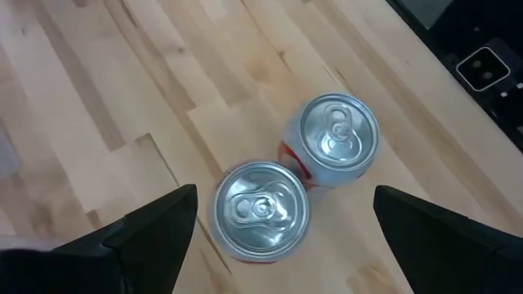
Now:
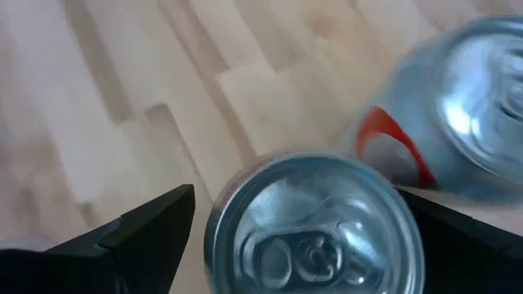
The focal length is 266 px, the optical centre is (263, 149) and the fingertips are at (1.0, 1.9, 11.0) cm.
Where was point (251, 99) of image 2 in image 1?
[213, 128]
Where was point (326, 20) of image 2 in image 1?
[264, 70]
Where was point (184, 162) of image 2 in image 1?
[166, 174]
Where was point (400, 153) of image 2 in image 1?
[295, 163]
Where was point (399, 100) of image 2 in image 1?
[290, 137]
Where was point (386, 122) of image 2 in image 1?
[286, 146]
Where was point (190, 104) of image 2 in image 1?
[168, 133]
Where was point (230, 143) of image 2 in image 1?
[199, 159]
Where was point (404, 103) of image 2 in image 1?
[292, 139]
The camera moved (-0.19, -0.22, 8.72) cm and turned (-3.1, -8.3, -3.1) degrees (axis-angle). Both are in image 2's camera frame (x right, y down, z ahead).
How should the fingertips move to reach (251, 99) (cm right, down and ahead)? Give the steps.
Match in image 1: (213, 128)
Lens distortion: small, but there's too little parallax to triangulate reliably
Estimated depth ≈ 20.7 cm
Right of the camera = (x - centre x) × depth / focal length = (251 - 263) × 20.7 / 266 = -0.9 cm
Down from the camera = (y - centre y) × depth / focal length = (99 - 149) × 20.7 / 266 = -3.9 cm
From the fingertips = (right, down, depth) - fingertips = (-0.9, -3.9, 20.7) - (1.0, 1.9, 11.0) = (-1.9, -5.8, 9.7) cm
Is that point where the fingertips would close? no
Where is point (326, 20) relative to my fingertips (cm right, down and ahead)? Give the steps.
Match in image 1: (264, 70)
Lens distortion: small
With the camera's turn undone = (264, 70) rotated by (3.1, 8.3, 3.1) degrees = (308, 54)
Shift in y = 54 - 20 = 34 px
Pixels from centre = 54 - 149 = -95 px
Depth = (focal length × move down - pixels from centre × move ahead) / shift = (266 × (-0.22) - (-95) × 8.72) / 34 = (-58.52 - (-828.4)) / 34 = 769.88 / 34 = 22.6 cm
Right of the camera = (x - centre x) × depth / focal length = (326 - 263) × 22.6 / 266 = 5.4 cm
Down from the camera = (y - centre y) × depth / focal length = (20 - 149) × 22.6 / 266 = -11.0 cm
From the fingertips = (right, down, depth) - fingertips = (5.4, -11.0, 22.6) - (1.0, 1.9, 11.0) = (4.4, -12.9, 11.6) cm
Is that point where the fingertips would close? no
